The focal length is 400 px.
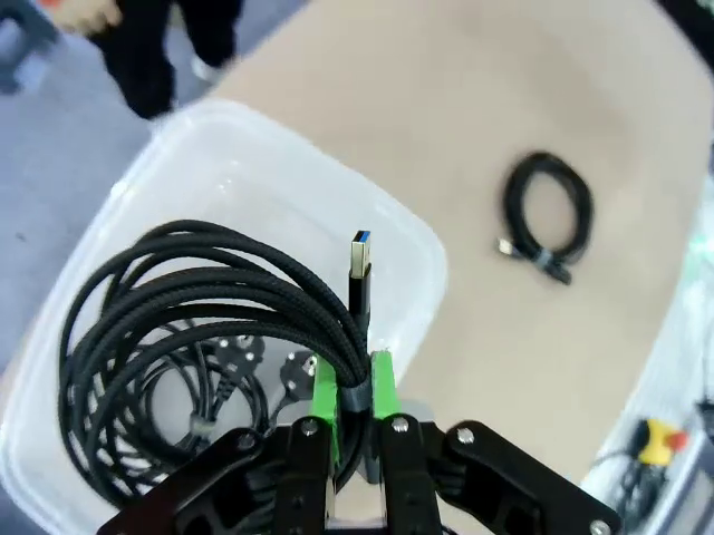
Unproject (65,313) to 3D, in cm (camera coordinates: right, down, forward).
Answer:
(-19.1, 2.5, 21.8)

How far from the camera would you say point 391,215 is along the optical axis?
257 millimetres

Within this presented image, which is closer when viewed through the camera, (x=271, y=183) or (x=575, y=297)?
(x=271, y=183)

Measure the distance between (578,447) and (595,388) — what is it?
2.93 inches

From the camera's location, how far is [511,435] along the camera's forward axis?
0.385 metres

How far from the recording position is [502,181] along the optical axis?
0.402m

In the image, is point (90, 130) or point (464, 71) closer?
point (464, 71)

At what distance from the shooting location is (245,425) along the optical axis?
31.8 centimetres

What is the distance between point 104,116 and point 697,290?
179.0 centimetres

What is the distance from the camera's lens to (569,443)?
1.316 feet

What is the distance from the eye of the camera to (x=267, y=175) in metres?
0.302

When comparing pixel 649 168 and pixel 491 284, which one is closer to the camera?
pixel 491 284

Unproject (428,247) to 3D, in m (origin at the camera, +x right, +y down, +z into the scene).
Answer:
(0.048, -0.018, 0.258)

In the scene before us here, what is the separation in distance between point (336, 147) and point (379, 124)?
0.170 ft

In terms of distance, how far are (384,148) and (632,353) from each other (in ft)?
1.310

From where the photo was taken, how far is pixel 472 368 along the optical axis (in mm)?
381

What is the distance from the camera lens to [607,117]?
17.62 inches
